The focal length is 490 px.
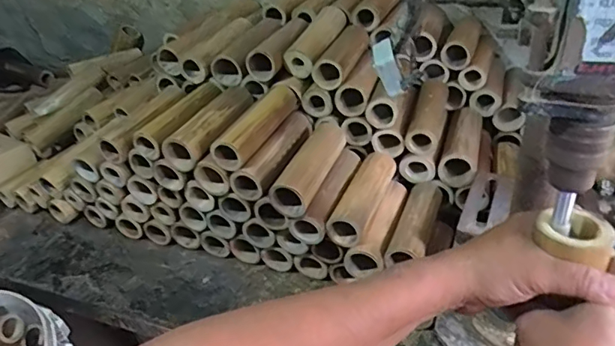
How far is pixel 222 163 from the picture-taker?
0.696m

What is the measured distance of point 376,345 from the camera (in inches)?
14.90

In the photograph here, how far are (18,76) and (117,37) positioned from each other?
0.394 metres

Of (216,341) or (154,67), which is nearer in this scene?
(216,341)

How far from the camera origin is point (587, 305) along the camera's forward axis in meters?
0.359

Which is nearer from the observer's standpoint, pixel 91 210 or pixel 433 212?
pixel 433 212

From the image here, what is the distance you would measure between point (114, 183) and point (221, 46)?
301mm

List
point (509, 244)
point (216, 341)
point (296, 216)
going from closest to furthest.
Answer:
point (216, 341) < point (509, 244) < point (296, 216)

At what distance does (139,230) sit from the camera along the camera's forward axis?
0.872 metres

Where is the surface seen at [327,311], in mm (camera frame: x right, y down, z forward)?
(15, 105, 370)

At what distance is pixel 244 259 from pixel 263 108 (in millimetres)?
252

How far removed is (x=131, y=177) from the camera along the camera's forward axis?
0.796 meters

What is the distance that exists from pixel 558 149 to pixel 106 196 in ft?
2.439

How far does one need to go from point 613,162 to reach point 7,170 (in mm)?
1146

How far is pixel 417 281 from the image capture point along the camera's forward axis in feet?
1.248

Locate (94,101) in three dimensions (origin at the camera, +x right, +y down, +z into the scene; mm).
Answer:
(-471, -159, 1080)

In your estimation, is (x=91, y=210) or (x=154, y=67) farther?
(x=154, y=67)

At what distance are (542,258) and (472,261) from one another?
51mm

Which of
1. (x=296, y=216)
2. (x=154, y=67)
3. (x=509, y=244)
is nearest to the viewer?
(x=509, y=244)

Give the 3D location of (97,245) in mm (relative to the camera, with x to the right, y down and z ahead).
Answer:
(-380, 131, 884)

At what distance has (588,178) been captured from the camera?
34.3 centimetres

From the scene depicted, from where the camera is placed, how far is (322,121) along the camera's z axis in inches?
31.89

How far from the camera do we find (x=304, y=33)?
0.839m
